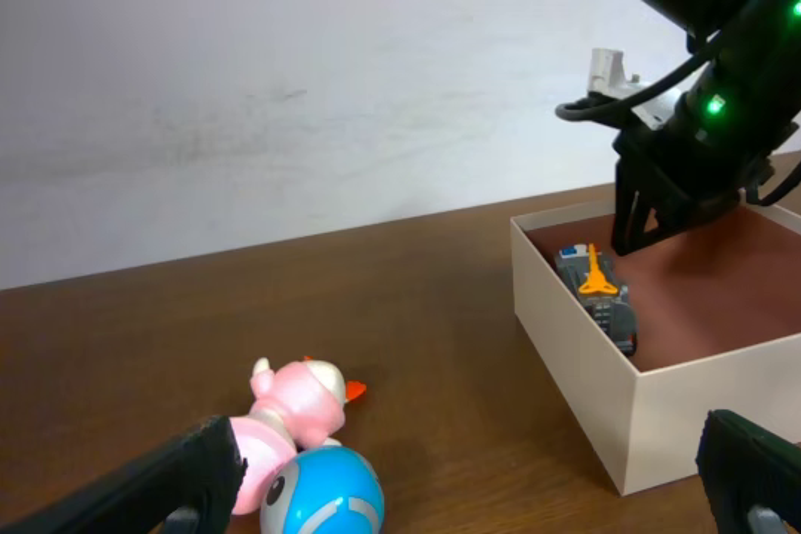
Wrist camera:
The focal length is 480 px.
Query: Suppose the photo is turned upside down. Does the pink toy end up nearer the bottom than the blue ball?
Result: yes
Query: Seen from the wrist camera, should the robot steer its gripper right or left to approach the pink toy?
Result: left
